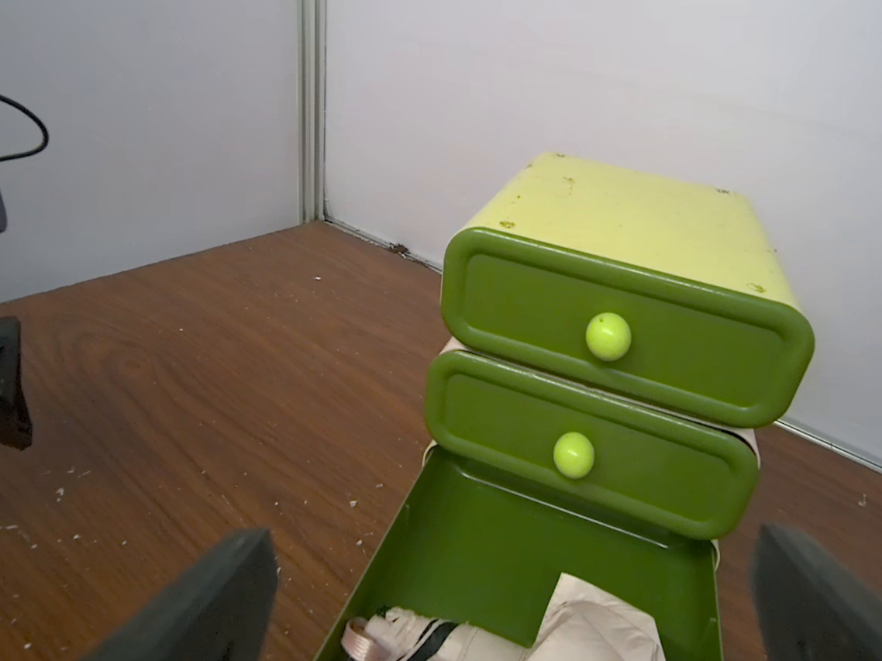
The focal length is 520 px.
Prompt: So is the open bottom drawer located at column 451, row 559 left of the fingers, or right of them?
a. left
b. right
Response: a

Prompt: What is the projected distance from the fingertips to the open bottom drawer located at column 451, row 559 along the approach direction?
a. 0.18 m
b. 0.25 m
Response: a

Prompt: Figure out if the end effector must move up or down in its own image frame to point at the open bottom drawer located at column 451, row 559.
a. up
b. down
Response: b

